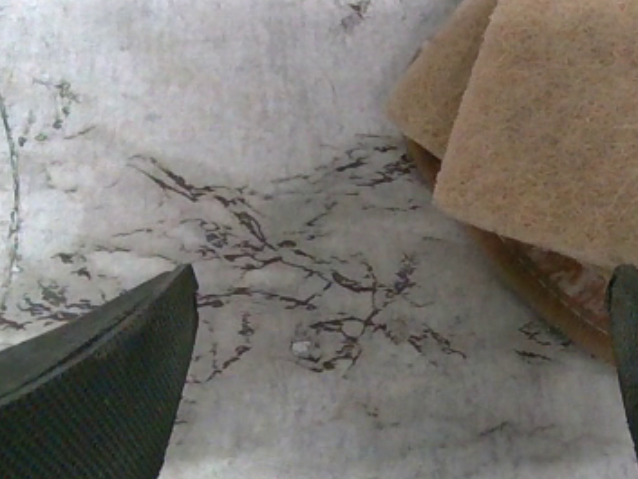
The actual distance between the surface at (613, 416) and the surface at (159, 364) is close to 109 mm.
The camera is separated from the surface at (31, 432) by 92 mm.
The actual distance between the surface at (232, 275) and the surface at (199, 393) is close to 29 mm.
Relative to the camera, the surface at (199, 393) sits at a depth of 177 mm.
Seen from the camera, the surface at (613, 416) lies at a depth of 170 mm.
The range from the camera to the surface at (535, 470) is 168 mm.
